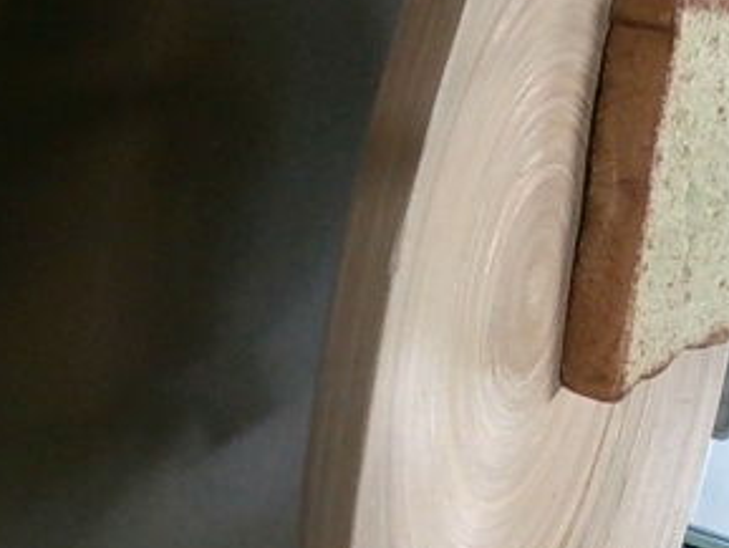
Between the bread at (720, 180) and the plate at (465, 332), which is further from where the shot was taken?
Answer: The bread.
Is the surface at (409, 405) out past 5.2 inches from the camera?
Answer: Yes.
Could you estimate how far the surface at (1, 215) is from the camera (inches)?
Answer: 6 inches.
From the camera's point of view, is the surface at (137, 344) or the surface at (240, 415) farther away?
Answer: The surface at (240, 415).
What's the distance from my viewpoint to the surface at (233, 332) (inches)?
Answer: 8 inches.
